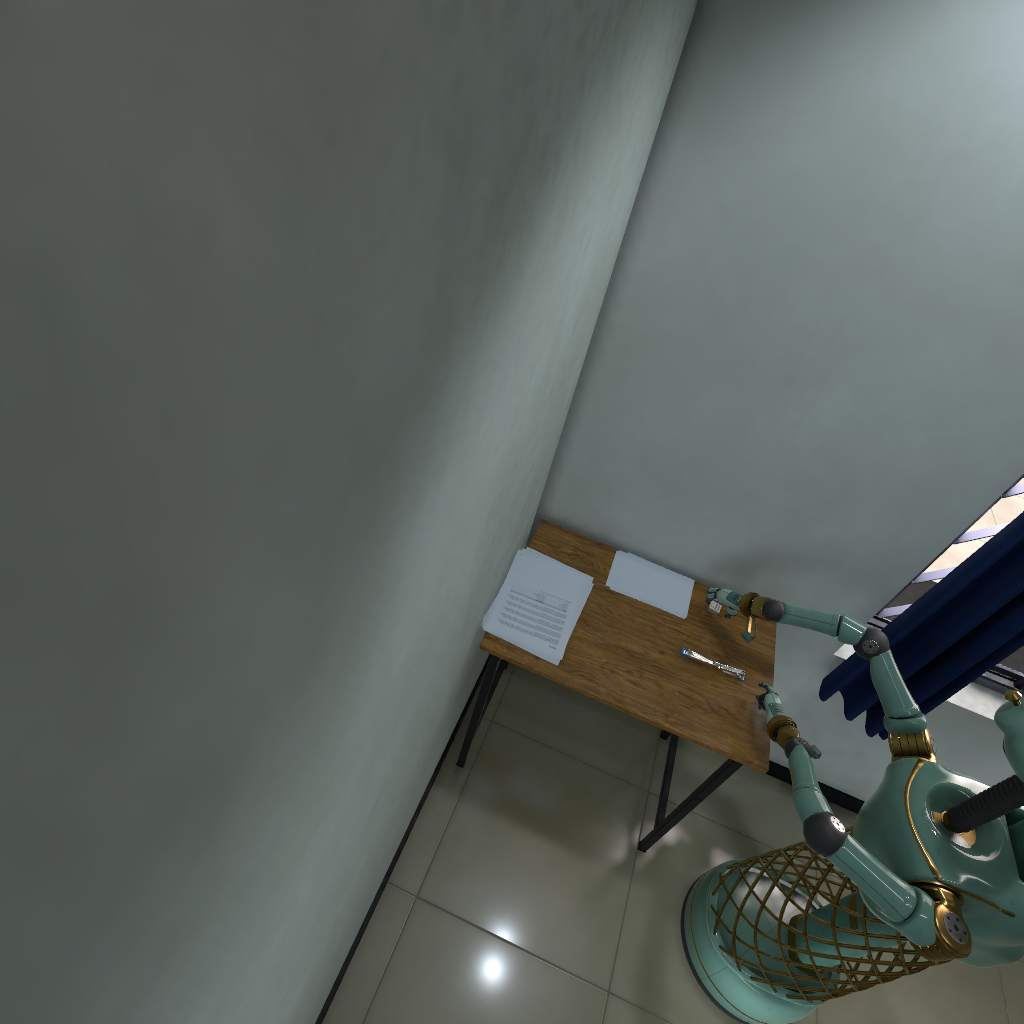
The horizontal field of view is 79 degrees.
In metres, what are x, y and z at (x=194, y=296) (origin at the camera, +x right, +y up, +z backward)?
(-0.111, 0.075, -0.214)

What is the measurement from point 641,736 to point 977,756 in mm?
1034

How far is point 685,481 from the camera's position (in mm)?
1621

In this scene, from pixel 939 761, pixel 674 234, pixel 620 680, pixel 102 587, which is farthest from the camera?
pixel 939 761

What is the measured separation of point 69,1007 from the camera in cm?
32.4

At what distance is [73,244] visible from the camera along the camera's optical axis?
0.166 meters

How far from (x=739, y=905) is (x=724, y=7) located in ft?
7.004

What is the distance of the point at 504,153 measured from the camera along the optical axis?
0.446 metres

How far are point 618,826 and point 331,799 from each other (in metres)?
1.622

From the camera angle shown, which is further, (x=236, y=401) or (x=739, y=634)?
(x=739, y=634)

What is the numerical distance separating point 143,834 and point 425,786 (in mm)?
1722

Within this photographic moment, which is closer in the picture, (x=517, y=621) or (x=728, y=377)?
(x=728, y=377)

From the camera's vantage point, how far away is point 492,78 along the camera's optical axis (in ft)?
1.237

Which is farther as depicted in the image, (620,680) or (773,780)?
(773,780)

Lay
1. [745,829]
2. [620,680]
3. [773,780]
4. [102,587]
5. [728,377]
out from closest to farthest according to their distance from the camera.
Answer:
[102,587]
[728,377]
[620,680]
[745,829]
[773,780]

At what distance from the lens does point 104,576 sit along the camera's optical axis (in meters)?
0.225

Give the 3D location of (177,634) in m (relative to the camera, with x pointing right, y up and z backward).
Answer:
(-0.155, -0.057, -0.285)

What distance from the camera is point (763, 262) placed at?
4.037 ft

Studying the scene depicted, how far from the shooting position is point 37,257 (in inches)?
6.22

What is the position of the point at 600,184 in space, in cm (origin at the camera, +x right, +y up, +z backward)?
(12.0, 44.5, -83.5)

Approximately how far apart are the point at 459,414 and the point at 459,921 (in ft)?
5.756

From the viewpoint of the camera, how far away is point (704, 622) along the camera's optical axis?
67.68 inches

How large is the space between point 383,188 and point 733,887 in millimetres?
1965
